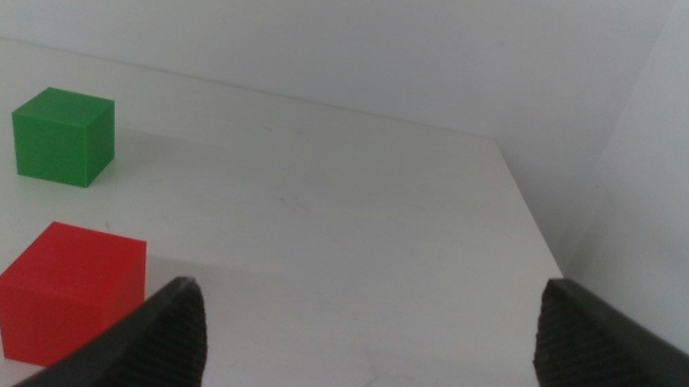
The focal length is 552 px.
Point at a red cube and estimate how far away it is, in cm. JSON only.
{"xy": [71, 287], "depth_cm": 26.3}
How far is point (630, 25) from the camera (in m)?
0.623
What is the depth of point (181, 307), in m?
0.100
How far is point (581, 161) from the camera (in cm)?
70.6
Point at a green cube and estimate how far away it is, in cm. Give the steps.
Position in the image: (62, 135)
Endpoints: (54, 181), (72, 92)
Size in the image = √((72 − 54)² + (181 − 92)²) = 91 px
Actual size ≈ 7.0 cm
Depth = focal length × actual size ÷ size in the image = 552 × 7.0 ÷ 91 = 42.5 cm
